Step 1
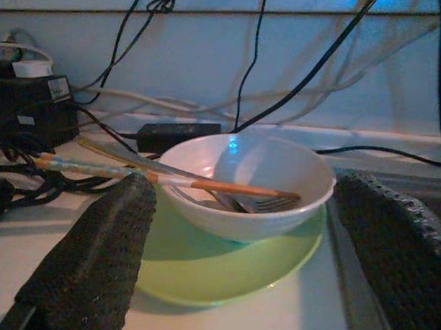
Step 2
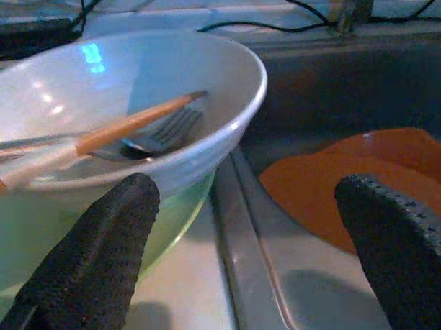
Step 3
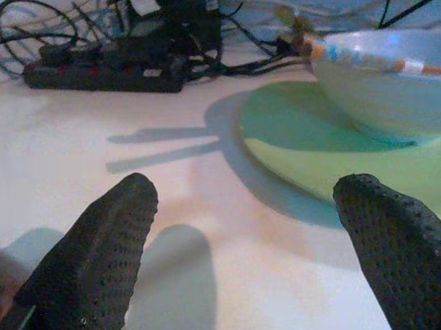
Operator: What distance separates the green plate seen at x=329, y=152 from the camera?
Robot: 0.226 m
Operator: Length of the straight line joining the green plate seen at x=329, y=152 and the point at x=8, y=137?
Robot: 0.314 m
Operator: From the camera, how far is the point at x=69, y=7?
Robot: 0.514 m
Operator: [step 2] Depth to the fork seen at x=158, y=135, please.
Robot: 0.187 m
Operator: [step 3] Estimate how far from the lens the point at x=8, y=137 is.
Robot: 0.301 m
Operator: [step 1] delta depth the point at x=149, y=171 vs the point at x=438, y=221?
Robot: 0.173 m
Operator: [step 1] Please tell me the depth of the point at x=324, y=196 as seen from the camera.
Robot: 0.223 m
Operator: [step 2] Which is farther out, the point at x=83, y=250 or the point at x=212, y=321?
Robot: the point at x=212, y=321
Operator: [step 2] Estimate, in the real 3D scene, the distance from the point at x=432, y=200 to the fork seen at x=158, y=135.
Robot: 0.298 m
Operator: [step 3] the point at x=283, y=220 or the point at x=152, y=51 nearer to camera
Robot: the point at x=283, y=220
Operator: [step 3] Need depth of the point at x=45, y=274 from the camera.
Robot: 0.059 m
